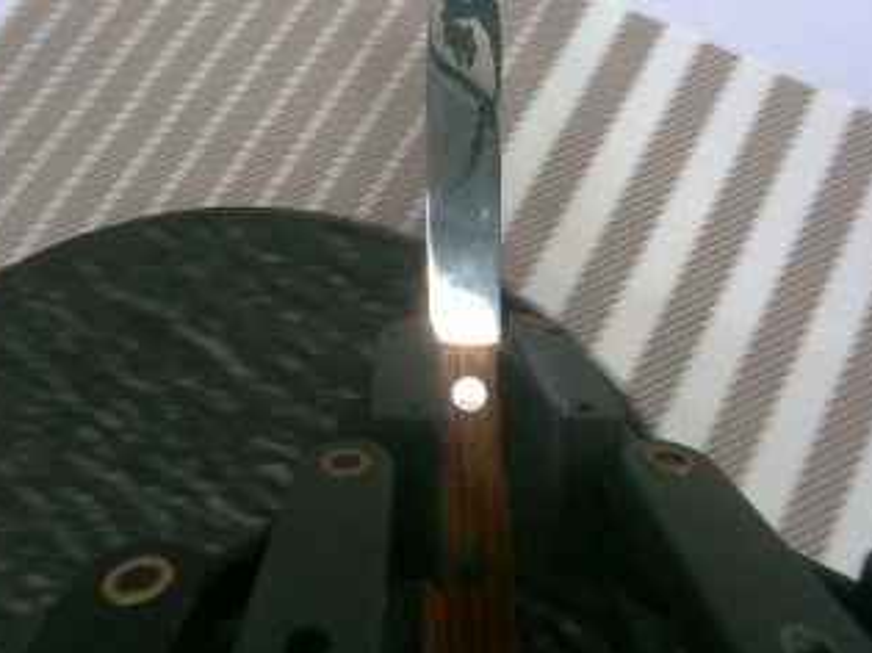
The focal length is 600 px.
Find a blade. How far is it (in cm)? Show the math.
Location: (469, 106)
Opposite edges: (430, 172), (499, 172)
Apparent span = 499 - 430 = 69 px
Actual span ≈ 1.1 cm
Depth = focal length · actual span / apparent span = 600 · 1.1 / 69 = 9.6 cm
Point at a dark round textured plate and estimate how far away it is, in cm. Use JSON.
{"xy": [98, 408], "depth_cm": 13.8}
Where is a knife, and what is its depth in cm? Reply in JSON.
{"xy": [469, 593], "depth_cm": 8.7}
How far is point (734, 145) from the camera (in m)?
0.164
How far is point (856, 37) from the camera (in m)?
0.171
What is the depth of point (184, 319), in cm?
14.0
